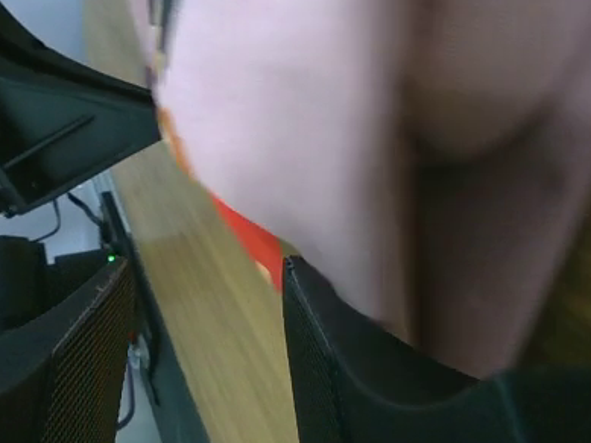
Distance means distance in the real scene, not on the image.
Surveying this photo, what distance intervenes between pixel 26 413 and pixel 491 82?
0.355 feet

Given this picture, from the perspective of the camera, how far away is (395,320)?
141 mm

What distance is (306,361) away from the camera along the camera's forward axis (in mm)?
106

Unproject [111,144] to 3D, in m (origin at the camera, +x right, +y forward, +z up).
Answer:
(-0.077, 0.243, 0.032)

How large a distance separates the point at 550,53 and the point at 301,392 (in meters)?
0.080

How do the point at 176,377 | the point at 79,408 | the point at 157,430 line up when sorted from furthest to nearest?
1. the point at 157,430
2. the point at 176,377
3. the point at 79,408

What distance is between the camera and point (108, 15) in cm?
51.1

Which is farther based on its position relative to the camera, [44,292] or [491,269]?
[44,292]

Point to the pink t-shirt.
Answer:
(377,50)

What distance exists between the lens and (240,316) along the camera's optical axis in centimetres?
30.0

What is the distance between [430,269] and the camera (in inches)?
6.34

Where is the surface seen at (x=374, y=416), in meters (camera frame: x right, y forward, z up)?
(0.007, 0.057, -0.018)

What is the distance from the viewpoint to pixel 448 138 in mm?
141

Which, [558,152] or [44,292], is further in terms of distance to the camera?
[44,292]

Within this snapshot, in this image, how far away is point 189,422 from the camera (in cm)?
43.4

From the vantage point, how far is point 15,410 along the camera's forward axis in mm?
67

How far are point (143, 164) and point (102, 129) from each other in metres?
0.222

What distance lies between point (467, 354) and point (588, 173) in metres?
0.057
